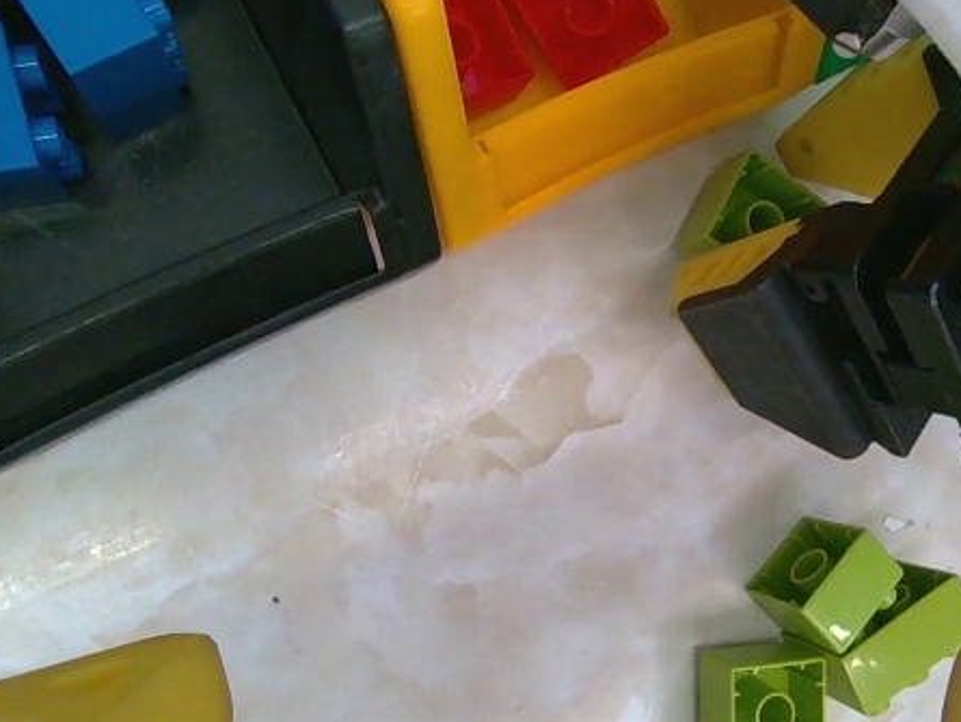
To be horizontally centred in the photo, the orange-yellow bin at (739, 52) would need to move left.
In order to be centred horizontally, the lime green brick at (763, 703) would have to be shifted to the left.
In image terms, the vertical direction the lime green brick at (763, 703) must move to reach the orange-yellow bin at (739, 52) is up.
